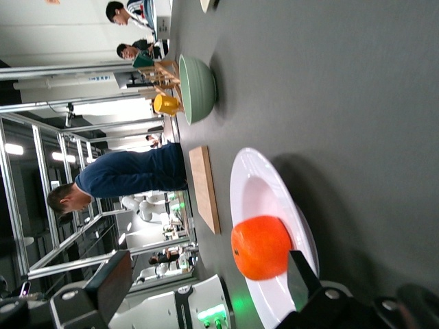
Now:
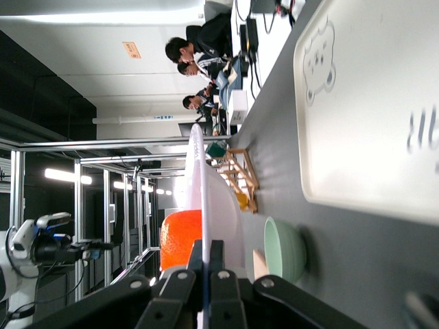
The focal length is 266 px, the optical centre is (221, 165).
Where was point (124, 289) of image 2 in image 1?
on the gripper
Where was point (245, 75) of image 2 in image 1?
out of view
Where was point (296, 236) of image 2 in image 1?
[204, 63]
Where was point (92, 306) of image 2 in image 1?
on the gripper
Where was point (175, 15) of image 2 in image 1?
out of view
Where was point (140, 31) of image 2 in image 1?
out of view
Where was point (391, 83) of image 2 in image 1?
out of view
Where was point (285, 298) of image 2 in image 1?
on the gripper
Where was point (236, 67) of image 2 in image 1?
out of view
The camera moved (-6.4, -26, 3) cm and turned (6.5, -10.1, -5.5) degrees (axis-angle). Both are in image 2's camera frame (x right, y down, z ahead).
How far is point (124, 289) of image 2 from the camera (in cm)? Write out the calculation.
In image 1: it moves with the camera, so can't triangulate
Estimated depth ~ 10.7 cm
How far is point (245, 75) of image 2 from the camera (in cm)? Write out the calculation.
In image 1: out of view, so can't triangulate
Estimated depth ~ 108.5 cm
